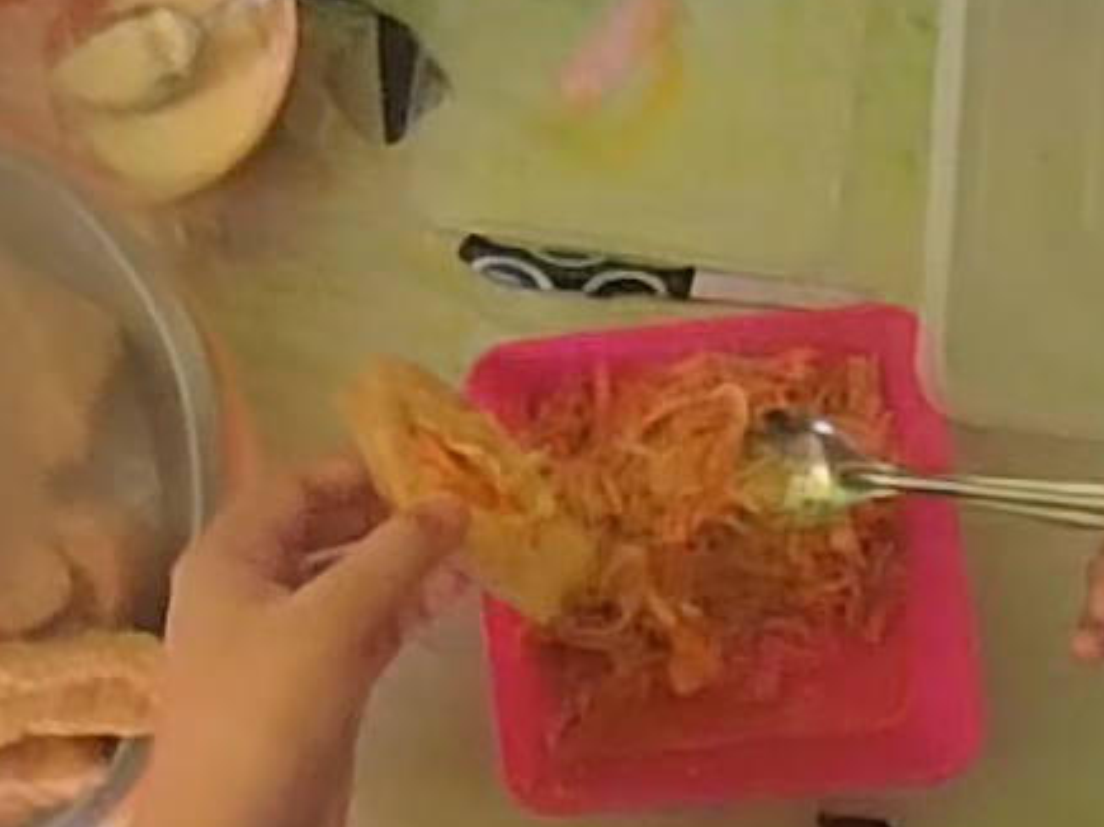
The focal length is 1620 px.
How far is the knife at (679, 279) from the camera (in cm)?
61.2
